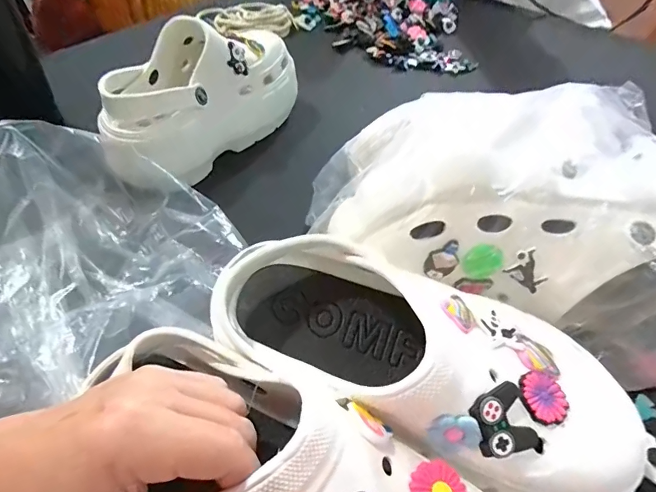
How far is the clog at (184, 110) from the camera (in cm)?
43.7
